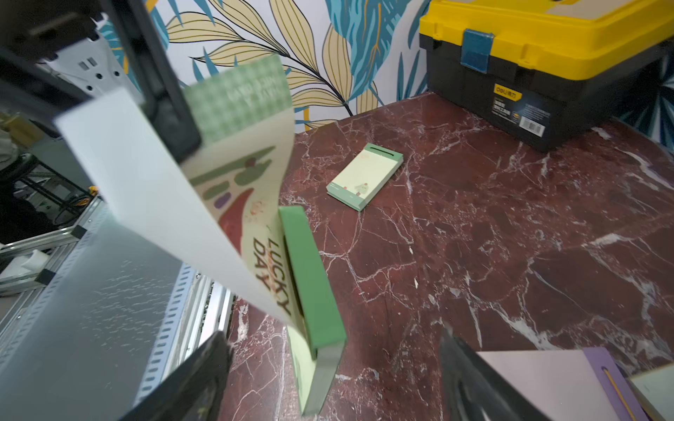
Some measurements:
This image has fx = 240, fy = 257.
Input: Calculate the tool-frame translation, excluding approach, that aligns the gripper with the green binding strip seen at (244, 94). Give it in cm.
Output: You'd move 2.7 centimeters left and 8.4 centimeters up.
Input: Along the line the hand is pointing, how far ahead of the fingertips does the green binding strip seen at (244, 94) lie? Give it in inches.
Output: Close to 0.6 inches.
